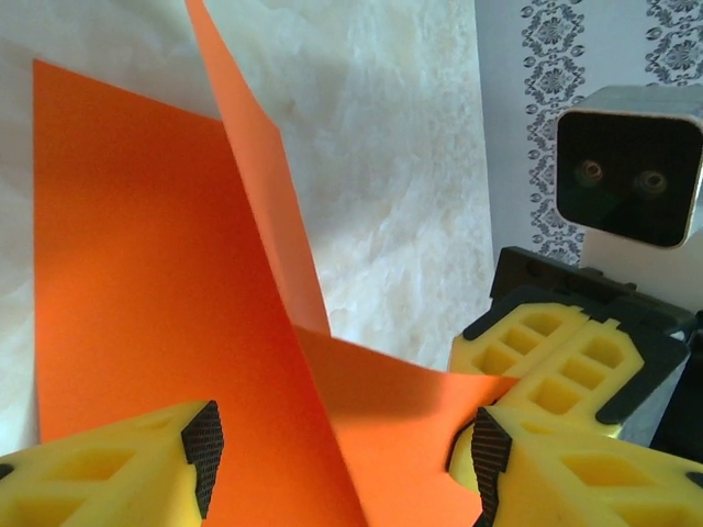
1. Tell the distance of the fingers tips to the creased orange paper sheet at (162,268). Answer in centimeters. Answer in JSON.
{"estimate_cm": 10.0}
